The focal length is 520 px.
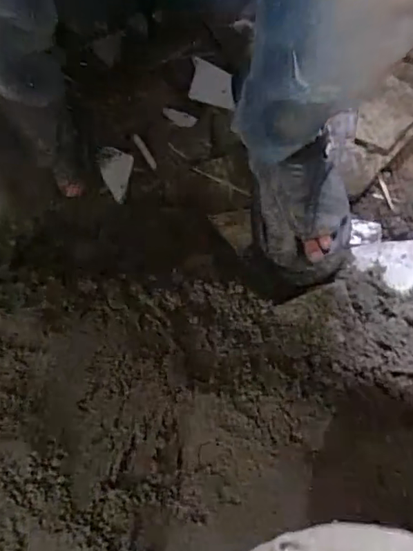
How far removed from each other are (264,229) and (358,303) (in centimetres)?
12.8

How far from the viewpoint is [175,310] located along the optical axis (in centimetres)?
48.8

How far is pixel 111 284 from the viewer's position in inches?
19.19

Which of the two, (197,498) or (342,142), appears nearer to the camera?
(197,498)

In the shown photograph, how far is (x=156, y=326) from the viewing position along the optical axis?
47.8 centimetres

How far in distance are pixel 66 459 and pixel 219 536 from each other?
0.449 feet

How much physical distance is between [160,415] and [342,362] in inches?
6.88

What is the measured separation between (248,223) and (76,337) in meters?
0.239

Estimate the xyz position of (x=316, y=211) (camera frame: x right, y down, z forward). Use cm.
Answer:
(12.0, -7.0, 56.3)

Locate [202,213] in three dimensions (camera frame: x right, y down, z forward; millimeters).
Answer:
(-4, -73, 605)

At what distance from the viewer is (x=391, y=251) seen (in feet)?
1.834

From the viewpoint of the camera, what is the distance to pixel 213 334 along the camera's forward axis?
0.485 m

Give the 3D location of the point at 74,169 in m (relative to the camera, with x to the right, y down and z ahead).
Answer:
(-0.151, -0.121, 0.588)

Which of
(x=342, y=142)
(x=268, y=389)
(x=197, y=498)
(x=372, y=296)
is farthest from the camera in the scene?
(x=342, y=142)

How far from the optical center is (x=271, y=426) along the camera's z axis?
17.77 inches

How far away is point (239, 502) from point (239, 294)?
183 mm

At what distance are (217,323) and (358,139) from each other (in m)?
0.306

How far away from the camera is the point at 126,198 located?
1.969 feet

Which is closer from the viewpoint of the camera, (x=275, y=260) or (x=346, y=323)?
(x=346, y=323)

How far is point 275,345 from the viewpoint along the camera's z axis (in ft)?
1.606

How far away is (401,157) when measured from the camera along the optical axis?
64.6 centimetres

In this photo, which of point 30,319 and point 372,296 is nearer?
point 30,319

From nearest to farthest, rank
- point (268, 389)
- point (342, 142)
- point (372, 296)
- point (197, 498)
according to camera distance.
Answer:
point (197, 498) → point (268, 389) → point (372, 296) → point (342, 142)
